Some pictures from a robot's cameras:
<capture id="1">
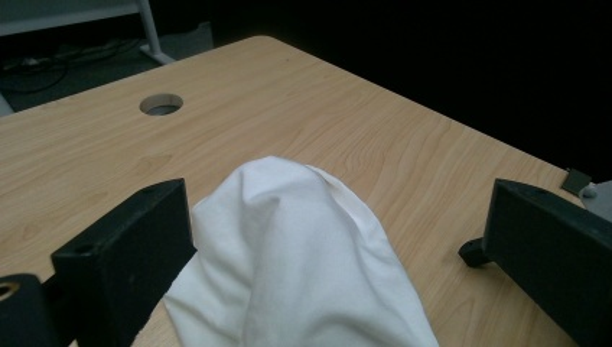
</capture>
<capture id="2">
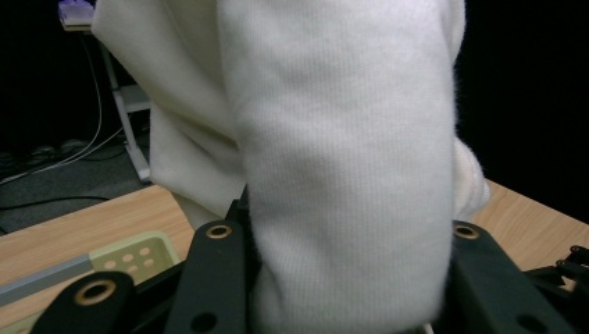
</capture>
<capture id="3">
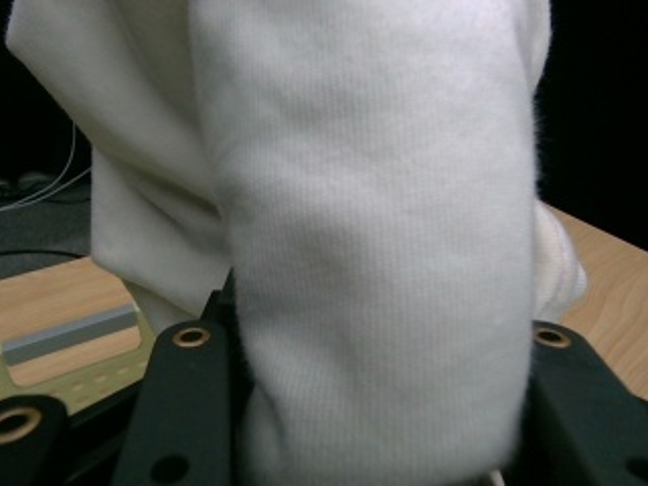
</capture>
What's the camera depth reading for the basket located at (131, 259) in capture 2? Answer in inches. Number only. 11.4
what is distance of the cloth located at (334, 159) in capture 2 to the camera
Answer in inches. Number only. 2.2
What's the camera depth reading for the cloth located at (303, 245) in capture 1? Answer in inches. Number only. 6.9
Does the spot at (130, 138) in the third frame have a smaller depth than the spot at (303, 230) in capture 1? Yep.
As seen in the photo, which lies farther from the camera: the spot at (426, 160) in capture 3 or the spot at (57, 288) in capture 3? spot at (57, 288) in capture 3
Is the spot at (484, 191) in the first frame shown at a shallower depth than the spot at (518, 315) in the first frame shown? Nope.
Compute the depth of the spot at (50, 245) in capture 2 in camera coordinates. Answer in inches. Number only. 15.0
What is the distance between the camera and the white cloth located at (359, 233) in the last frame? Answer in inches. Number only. 2.2
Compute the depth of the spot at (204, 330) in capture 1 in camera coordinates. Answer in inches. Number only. 7.7
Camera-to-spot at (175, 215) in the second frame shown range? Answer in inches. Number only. 17.1
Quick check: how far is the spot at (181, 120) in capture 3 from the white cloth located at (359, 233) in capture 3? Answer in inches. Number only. 2.4
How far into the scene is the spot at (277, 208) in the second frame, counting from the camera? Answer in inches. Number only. 2.5
